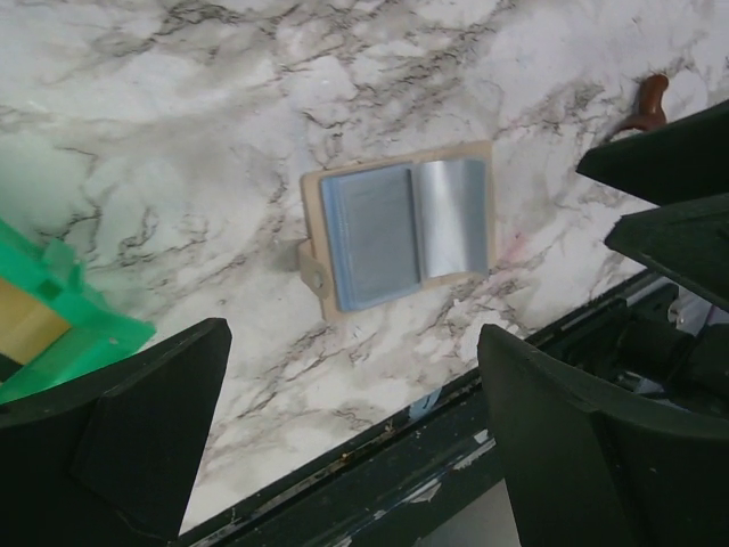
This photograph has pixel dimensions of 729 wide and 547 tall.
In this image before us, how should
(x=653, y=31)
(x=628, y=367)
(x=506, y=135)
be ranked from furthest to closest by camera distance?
(x=628, y=367) → (x=653, y=31) → (x=506, y=135)

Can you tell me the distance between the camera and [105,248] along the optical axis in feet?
0.790

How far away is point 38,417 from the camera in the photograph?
6.9 cm

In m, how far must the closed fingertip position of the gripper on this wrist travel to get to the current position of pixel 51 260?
0.129

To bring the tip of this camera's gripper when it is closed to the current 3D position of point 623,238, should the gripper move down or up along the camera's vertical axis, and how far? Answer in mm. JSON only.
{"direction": "up", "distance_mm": 34}

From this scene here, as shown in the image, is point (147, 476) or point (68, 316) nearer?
point (147, 476)

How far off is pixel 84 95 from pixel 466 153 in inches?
9.76

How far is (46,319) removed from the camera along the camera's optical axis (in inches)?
9.02

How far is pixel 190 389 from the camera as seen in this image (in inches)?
4.68

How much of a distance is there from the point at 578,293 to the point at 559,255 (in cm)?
5.7

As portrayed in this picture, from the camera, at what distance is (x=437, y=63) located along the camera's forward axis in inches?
12.21

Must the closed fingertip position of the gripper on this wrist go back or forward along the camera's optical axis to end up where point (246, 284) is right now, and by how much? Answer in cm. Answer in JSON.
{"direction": "forward", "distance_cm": 13.5}

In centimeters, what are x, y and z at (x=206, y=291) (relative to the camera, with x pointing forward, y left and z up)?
(27.4, 9.9, -0.7)

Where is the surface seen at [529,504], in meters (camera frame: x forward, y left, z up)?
(0.101, -0.037, -0.051)

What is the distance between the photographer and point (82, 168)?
22.6 cm

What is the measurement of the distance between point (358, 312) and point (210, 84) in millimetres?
178

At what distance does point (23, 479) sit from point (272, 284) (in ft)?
0.764

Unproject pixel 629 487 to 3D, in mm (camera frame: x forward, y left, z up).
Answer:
(62, -37, -29)

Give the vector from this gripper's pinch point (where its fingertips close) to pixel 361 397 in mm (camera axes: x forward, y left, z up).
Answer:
(206, -2, -75)

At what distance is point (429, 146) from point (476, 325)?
0.538 feet

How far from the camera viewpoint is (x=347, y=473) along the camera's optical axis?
14.61 inches

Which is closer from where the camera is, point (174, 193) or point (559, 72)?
point (174, 193)

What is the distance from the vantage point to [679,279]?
6.66 inches

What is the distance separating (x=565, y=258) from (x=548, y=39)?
19.5 cm

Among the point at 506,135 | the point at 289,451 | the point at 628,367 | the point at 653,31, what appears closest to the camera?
the point at 289,451

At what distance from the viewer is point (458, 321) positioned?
1.264ft
